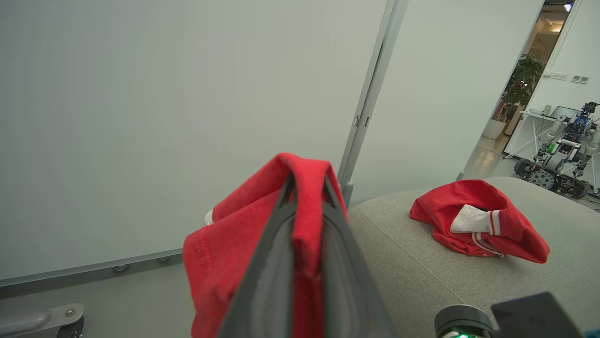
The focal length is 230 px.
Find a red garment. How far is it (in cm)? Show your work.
Pixel: (509, 236)
Edges: (468, 254), (500, 191)
Span in pixels = √((500 - 468)² + (254 - 191)²) = 71 px
Physical span ≈ 12.7 cm
Depth = focal length · physical span / span in pixels = 230 · 12.7 / 71 = 41.1 cm
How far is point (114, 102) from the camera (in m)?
0.422
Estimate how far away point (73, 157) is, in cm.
42.4
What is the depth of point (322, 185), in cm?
8.9
